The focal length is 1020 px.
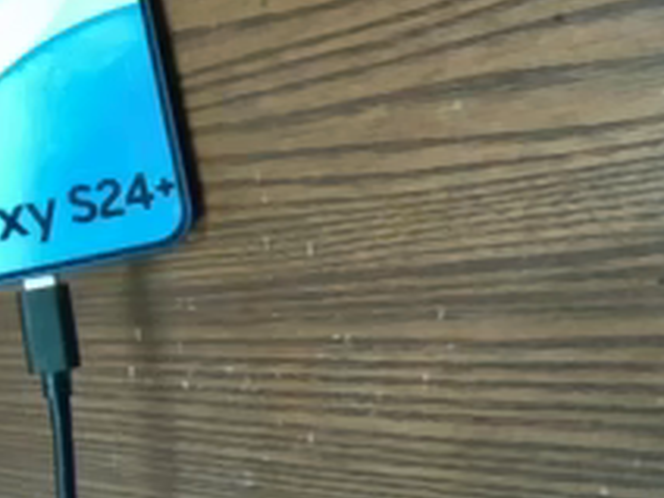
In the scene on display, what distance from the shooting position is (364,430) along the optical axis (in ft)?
0.720

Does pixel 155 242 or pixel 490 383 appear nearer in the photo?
pixel 490 383

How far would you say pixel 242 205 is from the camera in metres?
0.235

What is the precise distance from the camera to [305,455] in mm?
232

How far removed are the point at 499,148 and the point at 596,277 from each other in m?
0.030

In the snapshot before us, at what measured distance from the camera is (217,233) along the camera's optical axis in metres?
0.241

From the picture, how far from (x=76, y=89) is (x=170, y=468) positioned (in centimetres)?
9.8

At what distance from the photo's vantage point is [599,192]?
178 mm

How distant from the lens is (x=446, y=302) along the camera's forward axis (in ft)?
0.663

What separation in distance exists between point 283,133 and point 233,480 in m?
0.086

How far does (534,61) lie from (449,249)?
40 mm

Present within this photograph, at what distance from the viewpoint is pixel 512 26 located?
0.608 ft

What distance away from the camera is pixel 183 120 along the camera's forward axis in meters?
0.244

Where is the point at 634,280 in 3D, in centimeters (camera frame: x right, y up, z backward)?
(5.3, -0.5, -17.6)

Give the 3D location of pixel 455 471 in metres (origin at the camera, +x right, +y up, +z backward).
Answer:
(0.025, -0.045, -0.205)

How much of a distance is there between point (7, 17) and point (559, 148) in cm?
13.8

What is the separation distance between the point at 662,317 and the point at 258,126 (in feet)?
0.326

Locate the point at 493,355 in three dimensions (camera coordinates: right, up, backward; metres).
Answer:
(0.031, -0.021, -0.197)

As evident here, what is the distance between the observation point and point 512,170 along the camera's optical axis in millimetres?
189
